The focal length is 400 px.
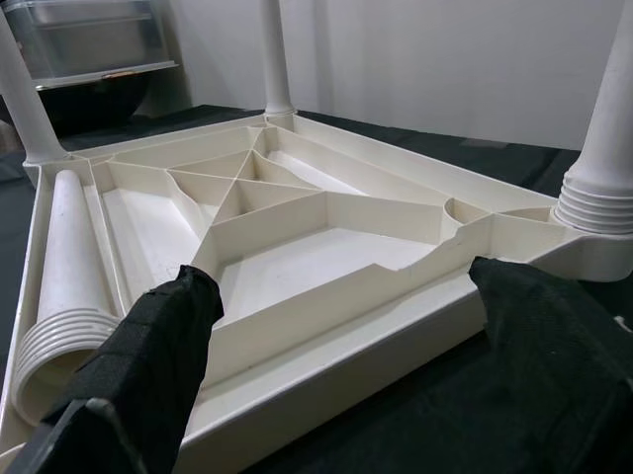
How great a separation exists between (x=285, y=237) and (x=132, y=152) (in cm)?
29.9

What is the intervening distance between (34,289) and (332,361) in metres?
0.193

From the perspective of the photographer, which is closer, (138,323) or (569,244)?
(138,323)

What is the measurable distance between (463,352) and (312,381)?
3.53 inches

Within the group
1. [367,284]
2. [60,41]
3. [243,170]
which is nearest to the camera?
[367,284]

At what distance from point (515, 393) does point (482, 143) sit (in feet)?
1.704

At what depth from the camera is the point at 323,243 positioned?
0.315 metres

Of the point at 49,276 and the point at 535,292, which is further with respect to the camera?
the point at 49,276

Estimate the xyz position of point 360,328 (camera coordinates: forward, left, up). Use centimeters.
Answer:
(21.5, -2.1, -4.9)

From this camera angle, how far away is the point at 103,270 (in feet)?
0.923

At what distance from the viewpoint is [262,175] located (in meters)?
0.440

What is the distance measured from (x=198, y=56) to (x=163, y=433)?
0.948m

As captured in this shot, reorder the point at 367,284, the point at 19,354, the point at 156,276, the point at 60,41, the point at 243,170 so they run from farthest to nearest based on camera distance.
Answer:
the point at 60,41 → the point at 243,170 → the point at 156,276 → the point at 367,284 → the point at 19,354

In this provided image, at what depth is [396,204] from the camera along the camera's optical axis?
0.306 meters

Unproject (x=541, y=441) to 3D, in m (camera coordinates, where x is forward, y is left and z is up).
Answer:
(0.074, -0.041, -0.038)

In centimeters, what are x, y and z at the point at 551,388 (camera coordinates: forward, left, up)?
(7.1, -4.1, -2.7)

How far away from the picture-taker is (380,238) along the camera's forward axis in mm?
314

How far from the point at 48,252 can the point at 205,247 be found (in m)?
0.107

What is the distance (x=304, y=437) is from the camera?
6.69 inches

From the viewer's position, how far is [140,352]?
6.5 cm

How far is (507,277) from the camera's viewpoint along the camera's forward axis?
0.087m

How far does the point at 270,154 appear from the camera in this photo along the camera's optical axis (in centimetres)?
54.9
